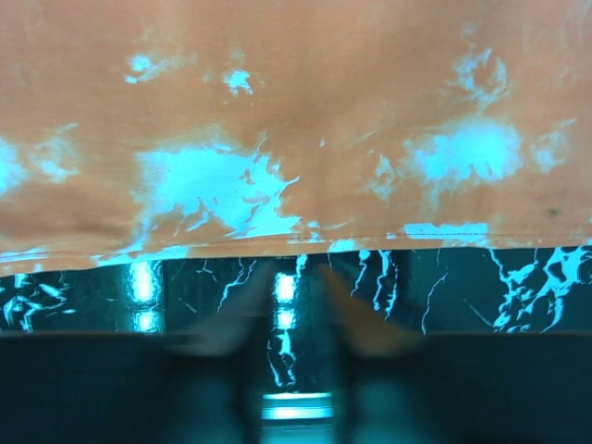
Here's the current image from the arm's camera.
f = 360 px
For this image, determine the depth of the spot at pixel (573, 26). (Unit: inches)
Close to 8.2 inches.
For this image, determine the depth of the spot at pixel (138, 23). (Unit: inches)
Close to 7.2 inches.
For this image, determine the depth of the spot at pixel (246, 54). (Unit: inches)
Close to 7.5 inches.
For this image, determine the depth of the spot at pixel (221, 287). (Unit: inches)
Close to 9.1 inches.
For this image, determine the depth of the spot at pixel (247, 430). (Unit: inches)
Close to 2.8 inches.
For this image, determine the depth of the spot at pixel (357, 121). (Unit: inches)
Close to 7.8 inches.
